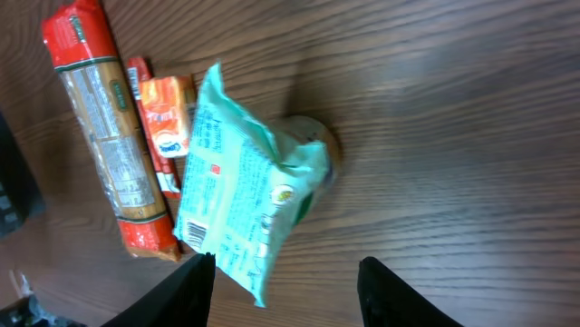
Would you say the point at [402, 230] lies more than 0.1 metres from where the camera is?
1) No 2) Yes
2
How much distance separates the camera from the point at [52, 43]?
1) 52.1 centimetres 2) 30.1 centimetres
2
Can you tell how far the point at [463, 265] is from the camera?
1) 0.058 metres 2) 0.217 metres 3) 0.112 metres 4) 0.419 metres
2
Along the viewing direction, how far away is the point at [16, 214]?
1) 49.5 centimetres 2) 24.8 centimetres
1
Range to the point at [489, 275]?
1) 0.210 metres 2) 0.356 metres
1
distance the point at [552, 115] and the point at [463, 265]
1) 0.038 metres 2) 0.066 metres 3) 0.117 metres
3
